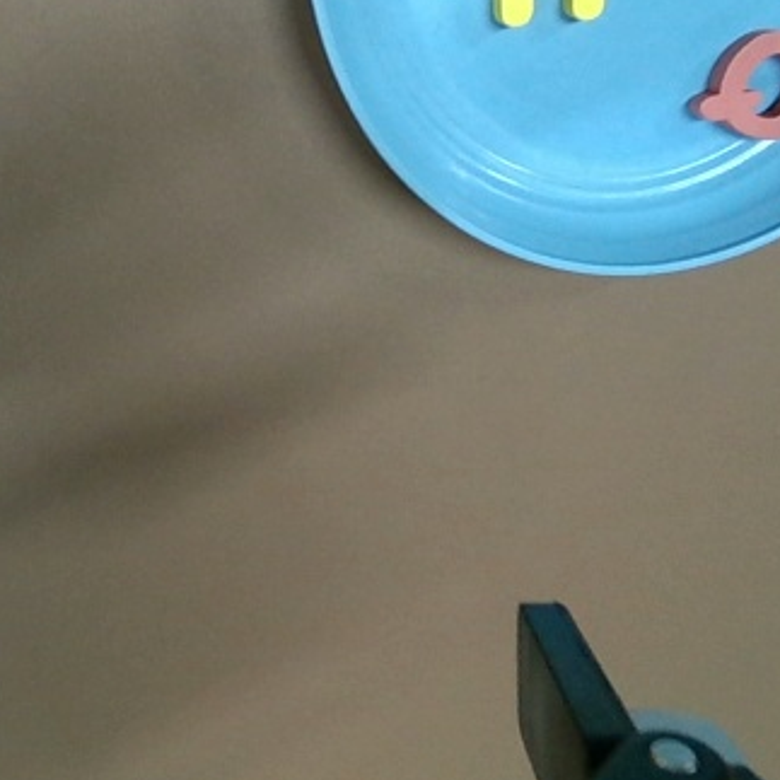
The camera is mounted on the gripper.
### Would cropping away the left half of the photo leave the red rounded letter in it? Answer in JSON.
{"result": "yes"}

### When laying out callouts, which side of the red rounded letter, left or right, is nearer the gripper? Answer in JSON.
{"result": "left"}

